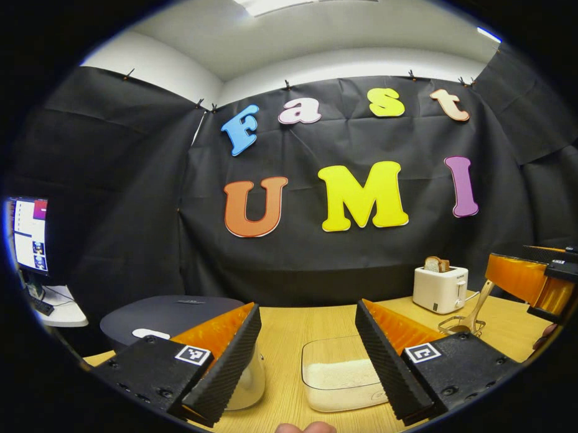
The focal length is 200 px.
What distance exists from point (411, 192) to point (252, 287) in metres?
0.785

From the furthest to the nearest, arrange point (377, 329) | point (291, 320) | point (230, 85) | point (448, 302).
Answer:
point (230, 85) > point (291, 320) > point (448, 302) > point (377, 329)

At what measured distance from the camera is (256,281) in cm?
78.8

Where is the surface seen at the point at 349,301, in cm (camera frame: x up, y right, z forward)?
(-38.9, 23.7, 69.6)

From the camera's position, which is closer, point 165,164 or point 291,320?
point 291,320

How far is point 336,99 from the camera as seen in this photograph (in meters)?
0.822

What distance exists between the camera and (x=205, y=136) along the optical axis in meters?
1.076

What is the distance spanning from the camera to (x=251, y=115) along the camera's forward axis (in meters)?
1.003

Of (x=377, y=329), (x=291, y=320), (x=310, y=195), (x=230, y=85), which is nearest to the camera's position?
(x=377, y=329)

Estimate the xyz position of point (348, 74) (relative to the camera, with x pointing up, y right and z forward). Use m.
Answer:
(1.027, 0.335, 0.887)

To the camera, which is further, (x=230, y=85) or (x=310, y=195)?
(x=230, y=85)

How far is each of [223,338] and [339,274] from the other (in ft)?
2.214

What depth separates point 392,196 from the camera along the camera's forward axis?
666 millimetres

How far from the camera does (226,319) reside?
11.6cm

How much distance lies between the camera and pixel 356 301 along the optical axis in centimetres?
69.0

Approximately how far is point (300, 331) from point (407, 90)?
4.215 ft

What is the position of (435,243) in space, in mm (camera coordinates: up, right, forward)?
(-113, 551, 590)

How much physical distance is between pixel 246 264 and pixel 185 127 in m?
1.012

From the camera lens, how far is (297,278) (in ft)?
2.435

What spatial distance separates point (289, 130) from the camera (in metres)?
0.895

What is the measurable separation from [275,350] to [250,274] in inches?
17.03

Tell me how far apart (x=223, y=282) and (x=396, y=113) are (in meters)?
1.199

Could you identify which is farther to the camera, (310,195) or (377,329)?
(310,195)
